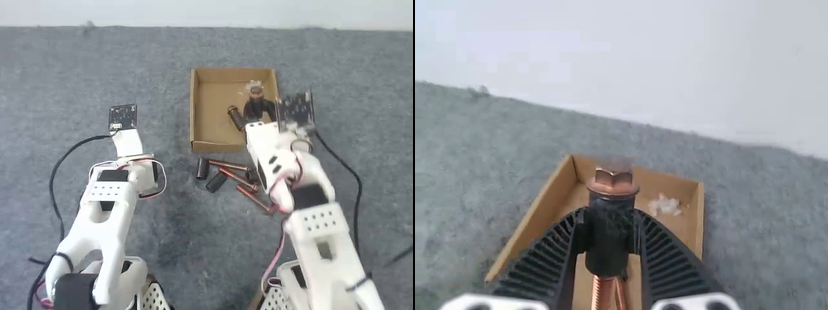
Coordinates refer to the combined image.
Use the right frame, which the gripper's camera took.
- Which is the more faraway one, the point at (686, 257) or the bolt-and-sleeve at (611, 201)?
= bolt-and-sleeve at (611, 201)
- Which is the more faraway one, the point at (793, 140) or the point at (765, 247)?
= point at (793, 140)
- Which is the more faraway one, the point at (681, 94) or the point at (785, 278)?
= point at (681, 94)
- Which is the more faraway one, the point at (618, 66) or the point at (454, 206)?
= point at (618, 66)
